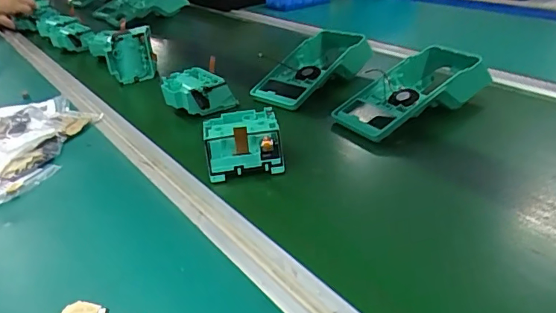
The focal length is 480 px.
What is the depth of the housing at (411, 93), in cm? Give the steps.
Edge pixels: (344, 127), (481, 58)
Real size ≈ 17.7 cm
Apparent size = sqrt((481 - 344)^2 + (127 - 58)^2) = 153 px
Distance = focal length * real size / apparent size = 480 * 17.7 / 153 = 55.5 cm
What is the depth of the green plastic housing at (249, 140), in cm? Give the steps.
Edge pixels: (205, 150), (280, 139)
Real size ≈ 7.7 cm
Apparent size = sqrt((280 - 205)^2 + (150 - 139)^2) = 76 px
Distance = focal length * real size / apparent size = 480 * 7.7 / 76 = 48.6 cm
